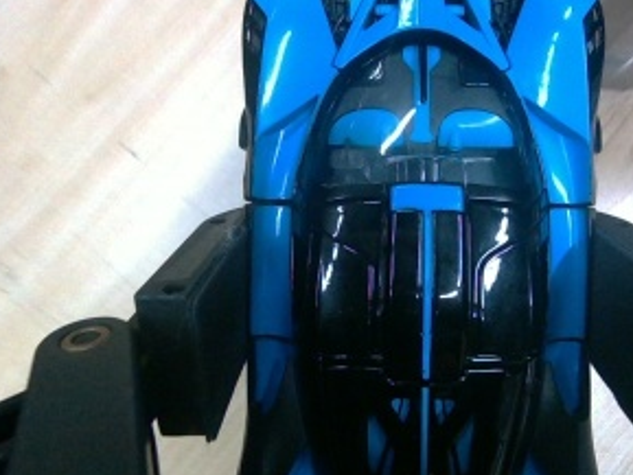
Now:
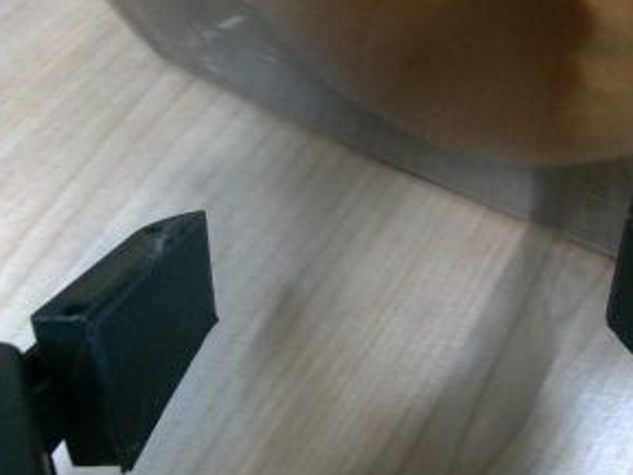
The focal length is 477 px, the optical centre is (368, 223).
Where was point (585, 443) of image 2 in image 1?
out of view
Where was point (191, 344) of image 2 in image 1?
on the gripper
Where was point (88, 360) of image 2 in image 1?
on the gripper
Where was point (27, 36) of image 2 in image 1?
out of view
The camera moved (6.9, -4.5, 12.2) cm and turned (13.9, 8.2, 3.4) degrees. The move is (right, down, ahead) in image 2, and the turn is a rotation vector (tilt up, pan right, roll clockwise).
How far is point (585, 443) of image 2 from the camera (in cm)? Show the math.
Same point in image 1: out of view, so can't triangulate
Estimated depth ≈ 11.2 cm
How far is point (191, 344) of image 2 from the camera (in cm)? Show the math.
Same point in image 1: it moves with the camera, so can't triangulate
Estimated depth ≈ 8.6 cm
